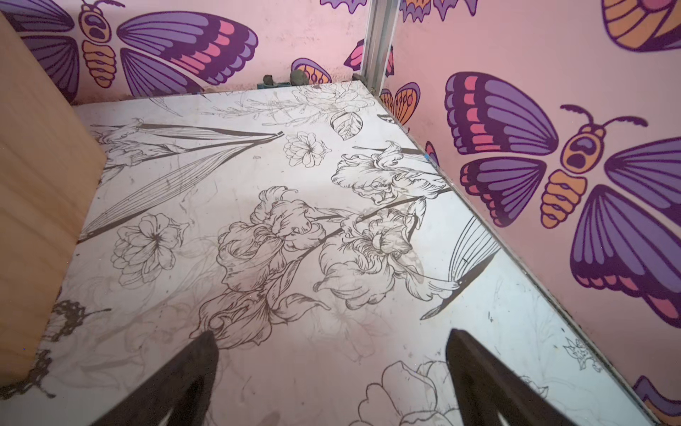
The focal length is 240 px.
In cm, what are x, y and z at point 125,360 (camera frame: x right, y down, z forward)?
(-12.9, 8.7, 14.7)

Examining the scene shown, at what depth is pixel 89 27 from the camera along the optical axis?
0.300m

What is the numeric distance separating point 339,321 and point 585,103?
245 millimetres

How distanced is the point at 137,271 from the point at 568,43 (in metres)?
0.374

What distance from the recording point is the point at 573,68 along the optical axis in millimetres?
189

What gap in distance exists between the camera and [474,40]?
26.2 cm

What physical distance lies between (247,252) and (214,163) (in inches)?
4.60

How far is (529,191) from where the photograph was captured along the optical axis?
240mm

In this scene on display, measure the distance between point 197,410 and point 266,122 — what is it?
29.3 cm

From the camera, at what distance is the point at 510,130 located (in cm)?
24.5

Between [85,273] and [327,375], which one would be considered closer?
[327,375]

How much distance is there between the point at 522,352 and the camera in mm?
166

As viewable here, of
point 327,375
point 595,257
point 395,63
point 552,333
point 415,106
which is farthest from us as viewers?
point 395,63

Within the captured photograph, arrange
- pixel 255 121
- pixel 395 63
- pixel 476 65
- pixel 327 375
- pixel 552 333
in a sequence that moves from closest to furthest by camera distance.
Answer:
pixel 327 375
pixel 552 333
pixel 476 65
pixel 255 121
pixel 395 63

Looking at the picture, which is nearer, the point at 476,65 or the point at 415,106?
the point at 476,65

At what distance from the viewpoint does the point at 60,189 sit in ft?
0.628

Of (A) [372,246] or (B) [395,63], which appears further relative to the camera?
(B) [395,63]

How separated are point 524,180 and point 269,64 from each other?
0.385 metres

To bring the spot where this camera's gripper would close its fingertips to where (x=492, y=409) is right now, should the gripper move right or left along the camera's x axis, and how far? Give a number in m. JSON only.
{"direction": "right", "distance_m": 0.051}

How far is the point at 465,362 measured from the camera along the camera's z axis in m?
0.087

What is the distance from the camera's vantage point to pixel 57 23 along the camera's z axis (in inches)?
11.38

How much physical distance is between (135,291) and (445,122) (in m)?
0.369

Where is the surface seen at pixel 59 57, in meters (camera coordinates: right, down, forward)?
(-0.354, -0.180, 0.307)

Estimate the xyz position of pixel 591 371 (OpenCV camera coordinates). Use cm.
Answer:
(17.4, 10.2, 16.1)

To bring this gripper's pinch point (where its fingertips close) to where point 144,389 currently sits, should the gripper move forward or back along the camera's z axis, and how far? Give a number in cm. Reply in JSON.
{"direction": "back", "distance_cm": 2.8}

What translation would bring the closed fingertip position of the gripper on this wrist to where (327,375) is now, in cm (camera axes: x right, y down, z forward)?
(-0.5, 4.7, 5.5)

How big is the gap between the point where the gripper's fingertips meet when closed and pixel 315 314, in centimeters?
8.1
